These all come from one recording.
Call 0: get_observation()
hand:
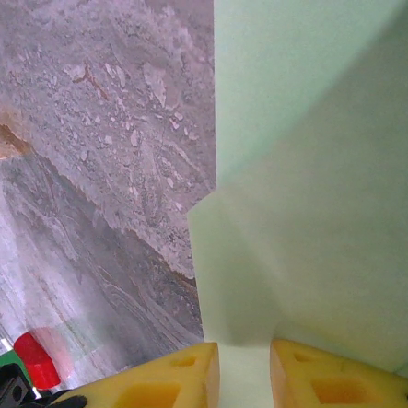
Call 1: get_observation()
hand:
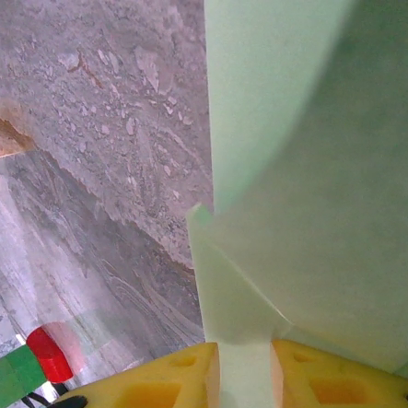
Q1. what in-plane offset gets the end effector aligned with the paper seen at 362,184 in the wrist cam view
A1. Right 18 millimeters, then up 52 millimeters.

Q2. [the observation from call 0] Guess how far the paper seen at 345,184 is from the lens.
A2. 63 millimeters.

